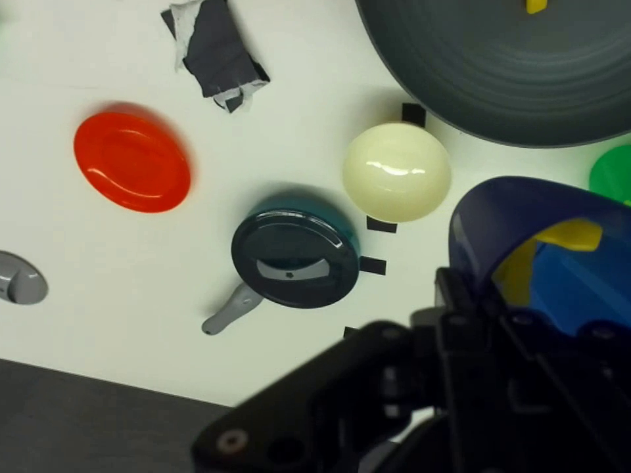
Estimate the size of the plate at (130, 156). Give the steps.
Actual span ≈ 9.5 cm
Edge pixels: (74, 143), (190, 181)
Apparent span = sqrt((190 - 74)^2 + (181 - 143)^2) = 122 px
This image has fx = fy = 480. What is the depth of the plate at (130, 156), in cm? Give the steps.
Distance = focal length * actual span / apparent span = 480 * 9.5 / 122 = 37.4 cm
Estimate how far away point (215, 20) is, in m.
0.33
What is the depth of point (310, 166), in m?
0.39
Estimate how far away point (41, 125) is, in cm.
40.1
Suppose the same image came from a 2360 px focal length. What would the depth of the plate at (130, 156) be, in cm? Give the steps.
Distance = focal length * actual span / apparent span = 2360 * 9.5 / 122 = 183.8 cm
